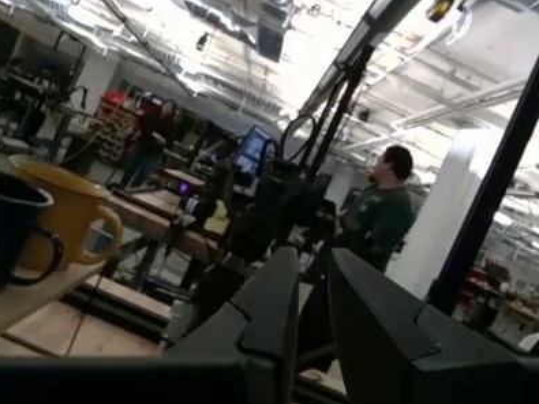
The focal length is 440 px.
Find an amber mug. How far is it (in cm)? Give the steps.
Position in the image: (78, 209)
Endpoints: (53, 165), (98, 262)
Size in the image = √((98 - 53)² + (262 - 165)²) = 107 px
Actual size ≈ 12.6 cm
Depth = focal length × actual size / size in the image = 440 × 12.6 / 107 = 51.8 cm
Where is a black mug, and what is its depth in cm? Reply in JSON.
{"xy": [2, 205], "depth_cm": 36.1}
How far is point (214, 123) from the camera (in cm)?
529.1
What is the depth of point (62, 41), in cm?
510.1
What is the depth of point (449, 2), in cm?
345.4
